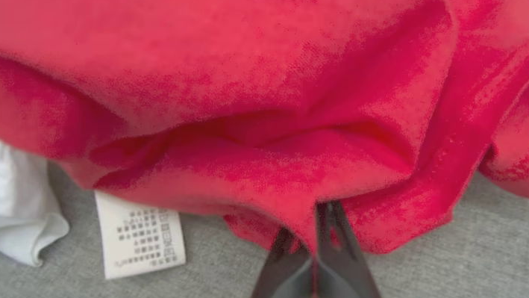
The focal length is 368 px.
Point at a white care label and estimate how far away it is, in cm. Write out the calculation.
Position in the image: (139, 242)
Edges: (101, 236), (180, 226)
Span in the image = sqrt((180 - 101)**2 + (236 - 226)**2) = 80 px
Actual span ~ 2.6 cm
Distance = focal length * actual span / span in the image = 368 * 2.6 / 80 = 12.0 cm
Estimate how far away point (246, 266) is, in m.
0.13
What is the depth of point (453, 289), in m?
0.12
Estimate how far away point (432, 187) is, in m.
0.11
